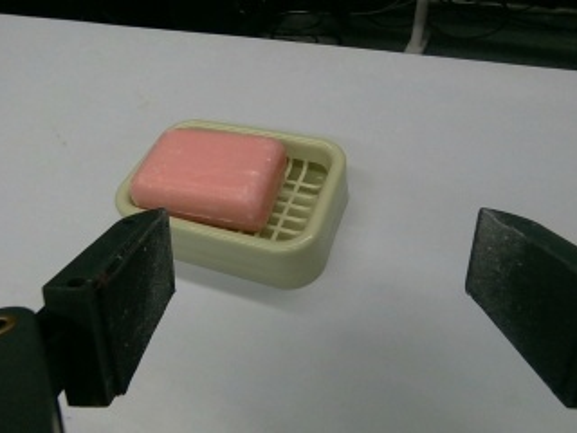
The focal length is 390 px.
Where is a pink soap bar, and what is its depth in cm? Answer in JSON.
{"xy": [210, 172], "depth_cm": 20.7}
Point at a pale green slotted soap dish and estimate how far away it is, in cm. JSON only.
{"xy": [276, 257], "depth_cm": 19.0}
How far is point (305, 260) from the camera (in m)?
0.195
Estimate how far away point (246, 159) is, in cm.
21.0
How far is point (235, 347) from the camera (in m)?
0.193
